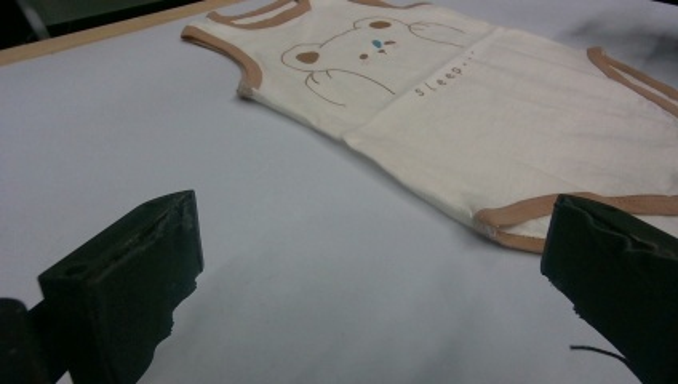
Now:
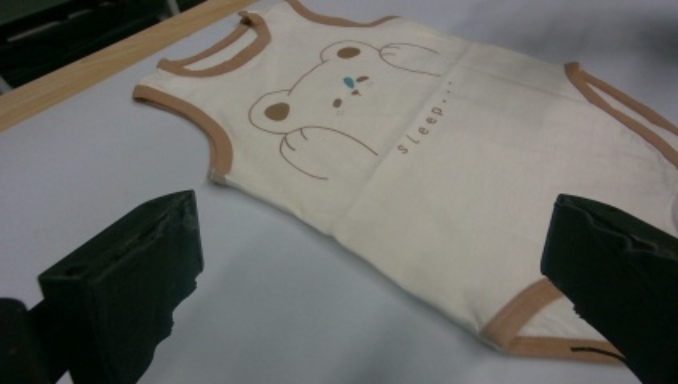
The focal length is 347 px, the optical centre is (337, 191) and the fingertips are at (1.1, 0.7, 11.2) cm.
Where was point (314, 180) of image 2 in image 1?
[333, 105]
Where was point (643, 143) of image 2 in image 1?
[660, 110]
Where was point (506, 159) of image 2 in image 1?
[519, 109]
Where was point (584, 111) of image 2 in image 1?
[603, 83]
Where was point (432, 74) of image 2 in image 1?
[456, 45]
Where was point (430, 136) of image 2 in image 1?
[447, 87]
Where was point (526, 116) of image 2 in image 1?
[544, 81]
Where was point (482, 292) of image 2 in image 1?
[480, 195]
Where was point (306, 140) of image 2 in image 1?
[330, 78]
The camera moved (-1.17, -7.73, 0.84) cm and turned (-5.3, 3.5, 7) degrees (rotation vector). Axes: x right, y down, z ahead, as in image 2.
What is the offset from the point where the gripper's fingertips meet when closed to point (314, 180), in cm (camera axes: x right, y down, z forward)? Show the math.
Same point in image 1: (333, 105)
Lens distortion: small
Without the rotation = (333, 105) rotated by (5.3, -3.5, -7) degrees = (299, 72)
Shift in y = 72 − 180 = -108 px
Pixels from centre = 72 − 191 = -119 px
Depth = (focal length × move down − pixels from centre × move ahead) / shift = (347 × (-7.73) − (-119) × 0.84) / (-108) = (-2682.31 − (-99.96)) / (-108) = -2582.35 / (-108) = 23.9 cm
Right of the camera = (x − centre x) × depth / focal length = (314 − 337) × 23.9 / 347 = -1.6 cm
Down from the camera = (y − centre y) × depth / focal length = (180 − 191) × 23.9 / 347 = -0.8 cm
From the fingertips = (right, down, depth) − fingertips = (-1.6, -0.8, 23.9) − (1.1, 0.7, 11.2) = (-2.7, -1.5, 12.7) cm
Would the fingertips close on that exact spot? no
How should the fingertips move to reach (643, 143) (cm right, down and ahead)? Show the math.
Same point in image 1: (660, 110)
Lens distortion: small
Without the rotation = (660, 110) rotated by (5.3, -3.5, -7) degrees = (618, 43)
Shift in y = 43 − 143 = -100 px
Pixels from centre = 43 − 191 = -148 px
Depth = (focal length × move down − pixels from centre × move ahead) / shift = (347 × (-7.73) − (-148) × 0.84) / (-100) = (-2682.31 − (-124.32)) / (-100) = -2557.99 / (-100) = 25.6 cm
Right of the camera ≈ 22.8 cm
Down from the camera ≈ -3.6 cm
From the fingertips = (right, down, depth) − fingertips = (22.8, -3.6, 25.6) − (1.1, 0.7, 11.2) = (21.7, -4.3, 14.4) cm
Would the fingertips close on that exact spot? no
